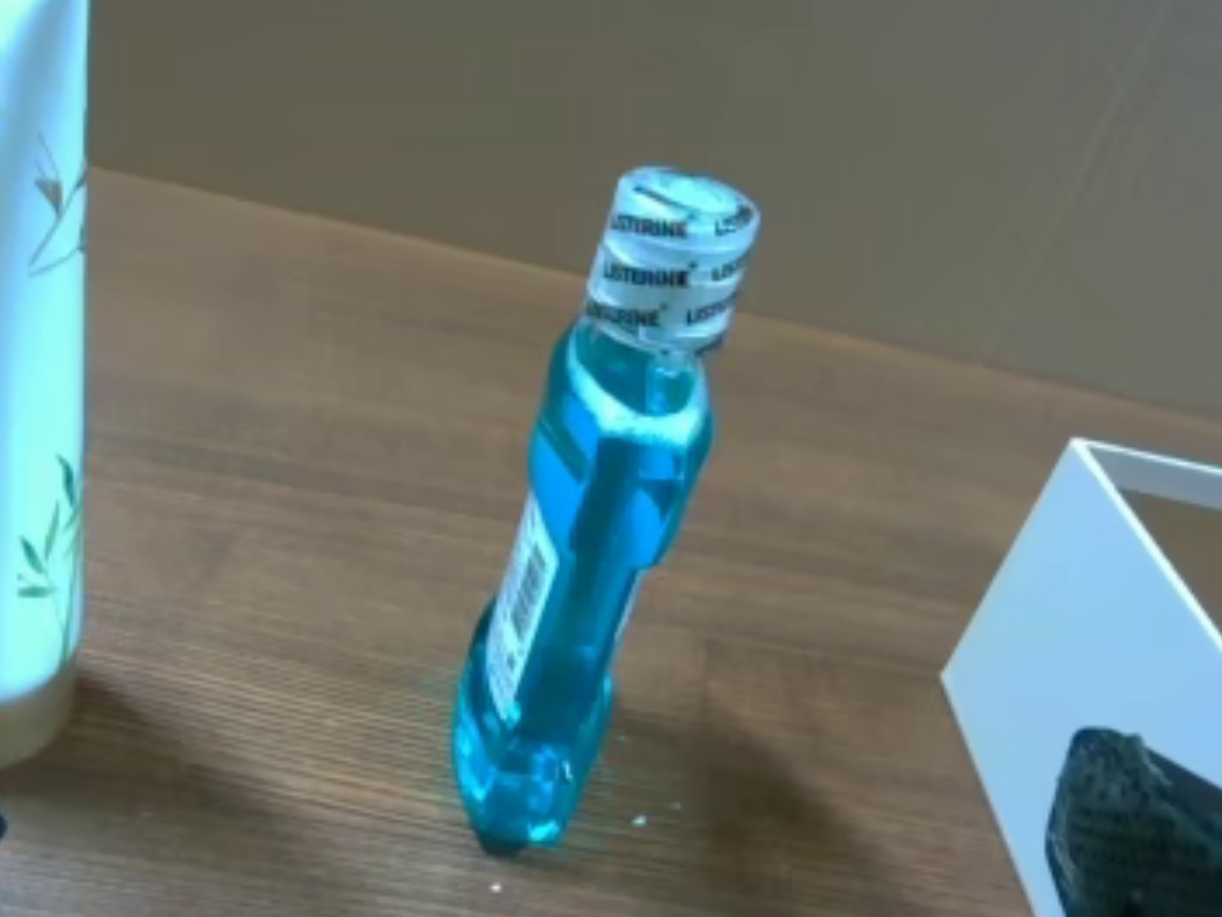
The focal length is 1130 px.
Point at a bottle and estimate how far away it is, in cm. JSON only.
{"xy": [626, 418], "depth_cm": 23.8}
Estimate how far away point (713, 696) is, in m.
0.36
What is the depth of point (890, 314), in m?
0.63
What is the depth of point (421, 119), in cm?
59.4
